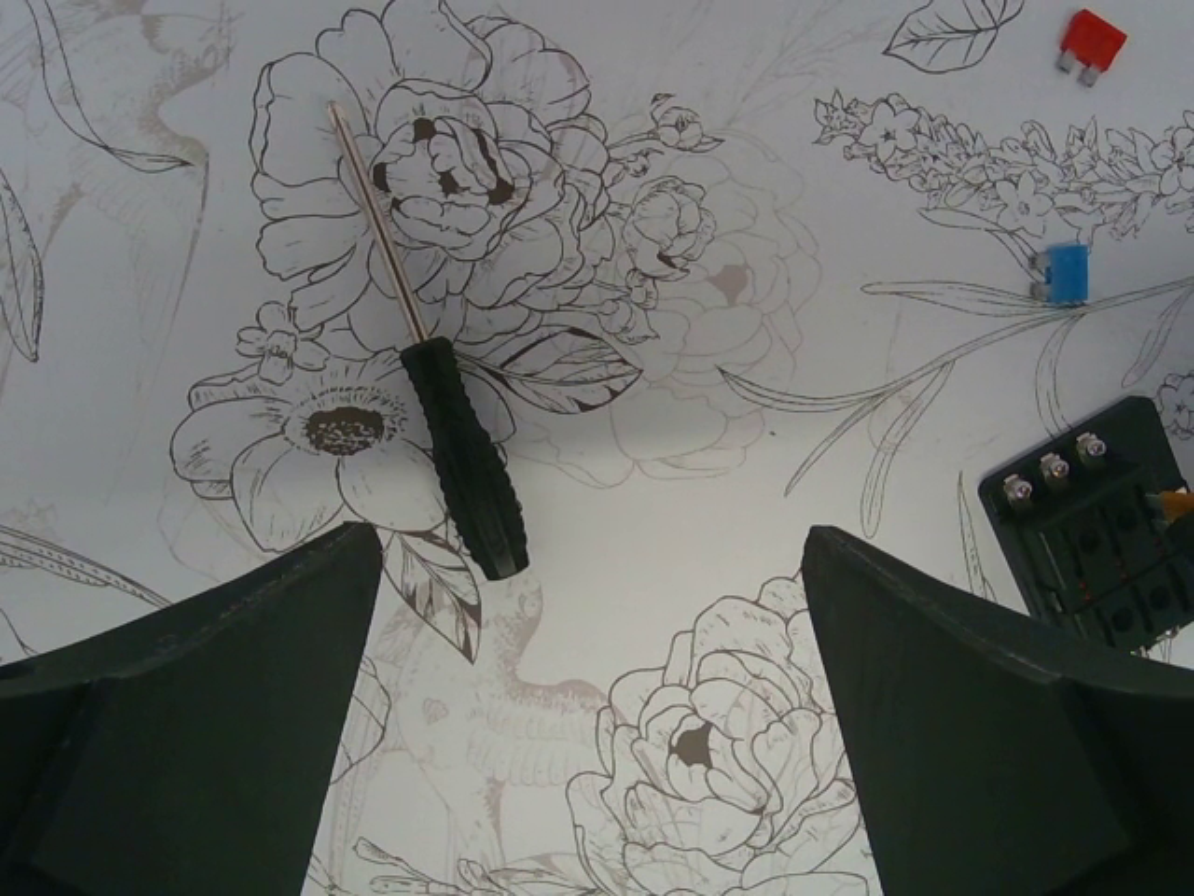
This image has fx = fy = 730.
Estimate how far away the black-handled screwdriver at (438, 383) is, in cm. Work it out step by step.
Real span ≈ 14.6 cm
Edges: (337, 103), (508, 575)
Apparent span = √((508 - 337)² + (575 - 103)²) = 502 px
Distance = focal length × real span / apparent span = 730 × 14.6 / 502 = 21.2 cm
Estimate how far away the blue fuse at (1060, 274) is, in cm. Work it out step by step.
Real span ≈ 2.0 cm
Edges: (1060, 245), (1060, 305)
Apparent span = 305 - 245 = 60 px
Distance = focal length × real span / apparent span = 730 × 2.0 / 60 = 24.3 cm
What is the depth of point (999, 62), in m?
0.241
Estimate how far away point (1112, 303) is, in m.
0.254
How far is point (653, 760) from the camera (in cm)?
24.4
